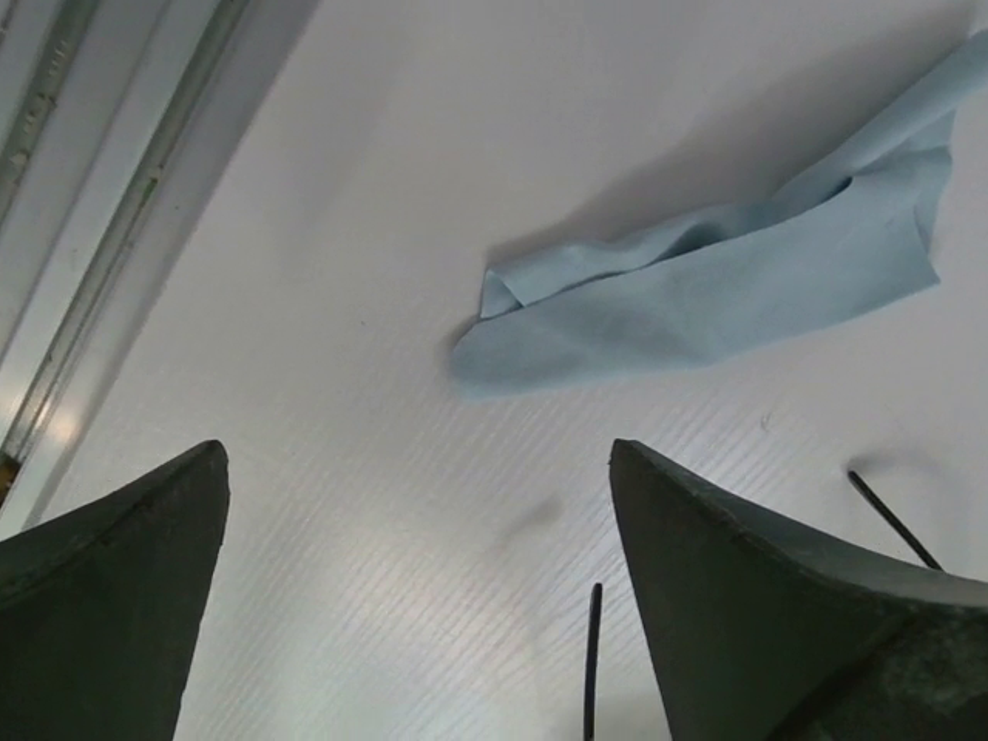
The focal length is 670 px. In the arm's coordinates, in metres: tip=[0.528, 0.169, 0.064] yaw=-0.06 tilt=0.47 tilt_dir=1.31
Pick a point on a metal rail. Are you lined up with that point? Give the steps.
Metal rail: pixel (0, 309)
Where the gripper would land: (403, 371)
Offset right in the picture ≈ -0.124 m
Offset up in the picture ≈ 0.012 m
Picture right, in the arm's axes = (cos(yaw), sin(yaw)) = (cos(-0.06), sin(-0.06)) = (0.998, -0.060)
Picture up, in the arm's axes = (-sin(yaw), cos(yaw)) = (0.060, 0.998)
Move = offset right * picture right + offset up * picture up = -0.124 * (0.998, -0.060) + 0.012 * (0.060, 0.998) = (-0.123, 0.019) m
Target = tip + move = (0.528, 0.169) + (-0.123, 0.019) = (0.405, 0.188) m
Distance to move = sqrt((-0.123)^2 + 0.019^2) = 0.124 m
Lined up (within 0.02 m)? 0.124 >= 0.02, so no
